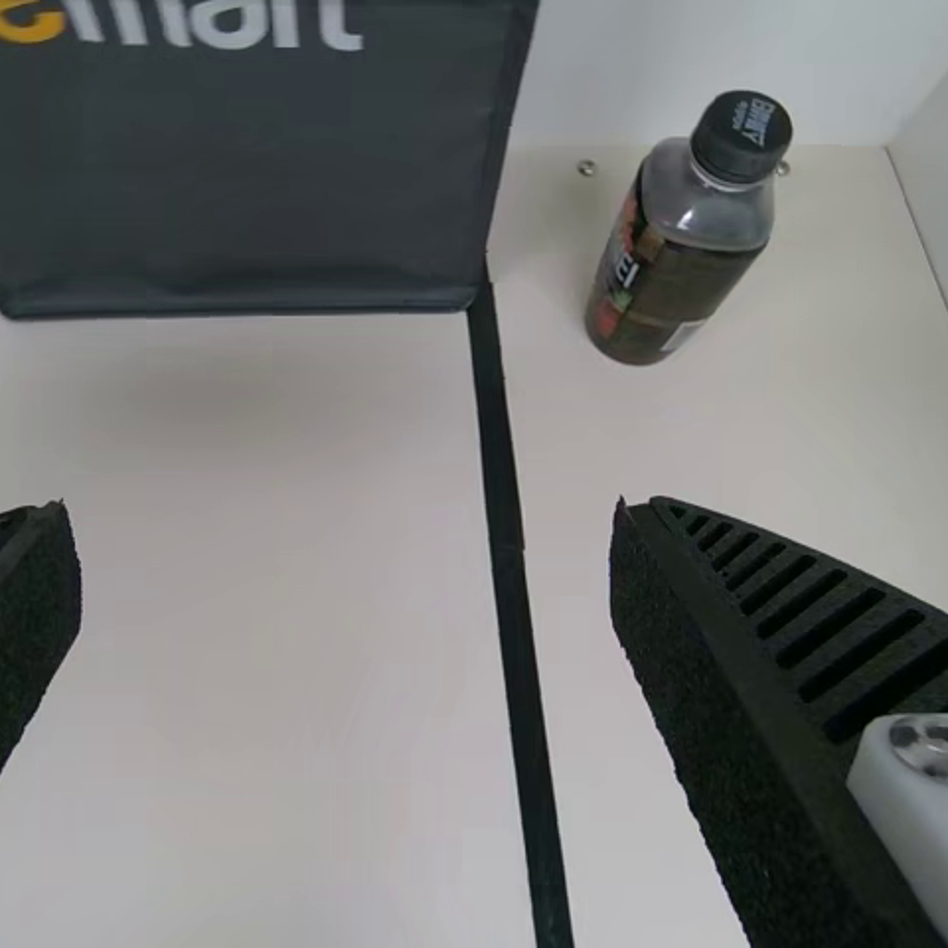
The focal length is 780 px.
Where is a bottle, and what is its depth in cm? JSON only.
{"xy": [696, 218], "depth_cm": 36.1}
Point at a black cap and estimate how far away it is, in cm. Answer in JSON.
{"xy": [743, 133], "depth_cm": 33.5}
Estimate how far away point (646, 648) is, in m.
0.102
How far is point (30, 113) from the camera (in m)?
0.342
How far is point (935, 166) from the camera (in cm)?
50.7
